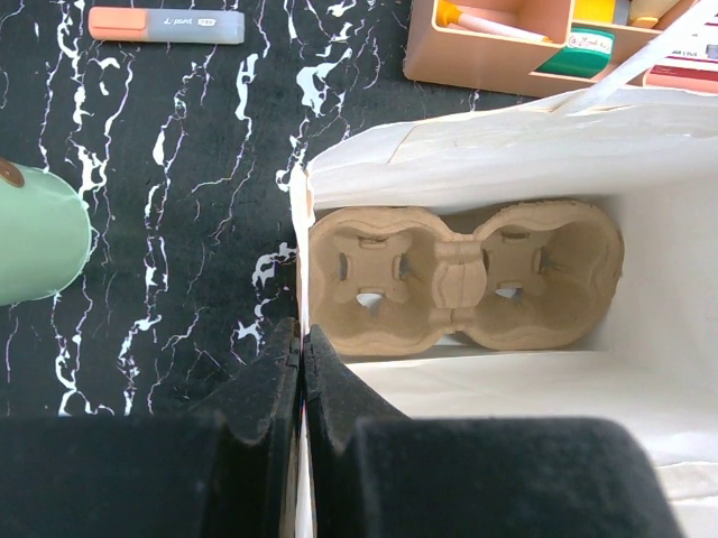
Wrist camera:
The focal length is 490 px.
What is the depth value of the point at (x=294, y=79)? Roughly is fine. 15 inches
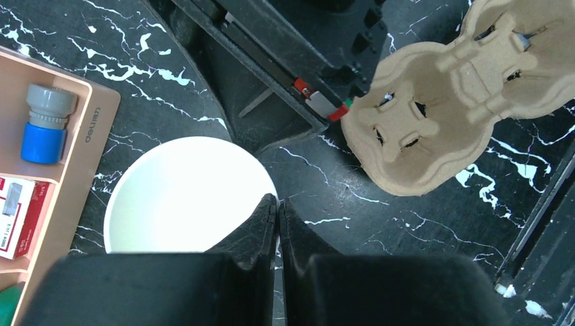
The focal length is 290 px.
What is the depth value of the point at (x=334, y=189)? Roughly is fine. 11 inches
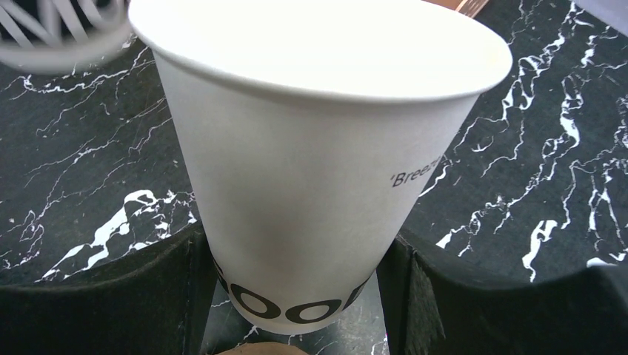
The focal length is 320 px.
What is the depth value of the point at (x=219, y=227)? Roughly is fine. 3 inches
